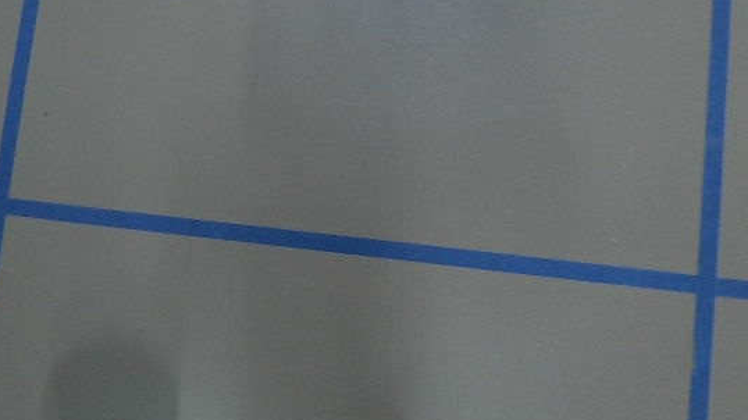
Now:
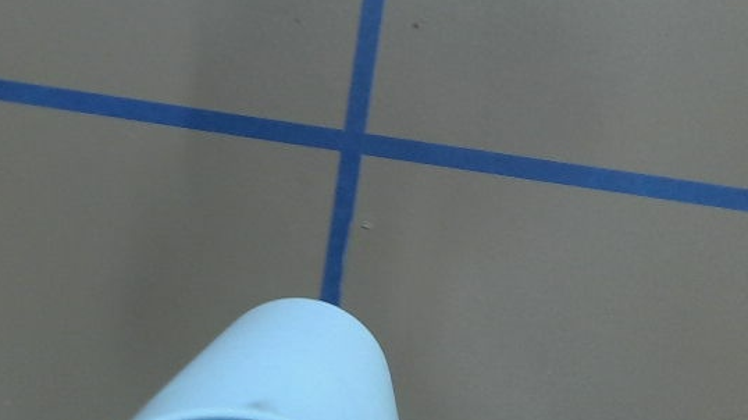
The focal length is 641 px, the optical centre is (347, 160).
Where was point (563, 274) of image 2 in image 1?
[160, 307]
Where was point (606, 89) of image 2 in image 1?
[190, 158]
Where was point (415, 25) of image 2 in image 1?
[46, 113]
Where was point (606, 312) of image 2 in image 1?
[194, 337]
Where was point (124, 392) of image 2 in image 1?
out of view
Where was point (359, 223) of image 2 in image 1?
[3, 270]
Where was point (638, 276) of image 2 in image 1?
[218, 306]
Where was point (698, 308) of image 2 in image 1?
[265, 331]
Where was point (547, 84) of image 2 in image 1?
[145, 155]
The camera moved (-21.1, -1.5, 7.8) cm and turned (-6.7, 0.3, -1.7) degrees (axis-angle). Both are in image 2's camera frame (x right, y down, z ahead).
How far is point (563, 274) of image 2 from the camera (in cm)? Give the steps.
Match in image 1: (160, 307)
Lens distortion: small
With the camera's turn undone = (160, 307) rotated by (6.7, -0.3, 1.7) degrees = (157, 224)
Disparity in x = 157 − 563 = -406 px
Pixels from centre = 157 − 347 = -190 px
Depth = (focal length × move right − pixels from centre × move ahead) ÷ disparity = (641 × (-21.1) − (-190) × 7.8) ÷ (-406) = (-13525.1 − (-1482)) ÷ (-406) = -12043.1 ÷ (-406) = 29.7 cm
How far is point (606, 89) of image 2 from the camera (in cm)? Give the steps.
Match in image 1: (190, 158)
Lens distortion: small
With the camera's turn undone = (190, 158) rotated by (6.7, -0.3, 1.7) degrees = (186, 78)
Disparity in x = 186 − 606 = -420 px
Pixels from centre = 186 − 347 = -161 px
Depth = (focal length × move right − pixels from centre × move ahead) ÷ disparity = (641 × (-21.1) − (-161) × 7.8) ÷ (-420) = (-13525.1 − (-1255.8)) ÷ (-420) = -12269.3 ÷ (-420) = 29.2 cm
